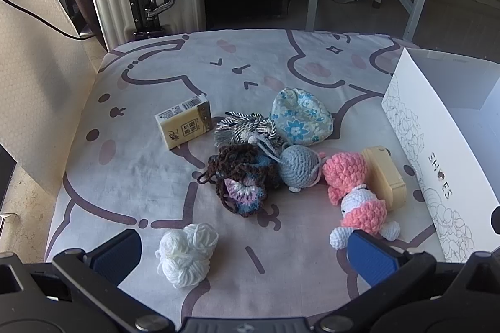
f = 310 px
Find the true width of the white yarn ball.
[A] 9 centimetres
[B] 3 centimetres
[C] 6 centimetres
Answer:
[C]
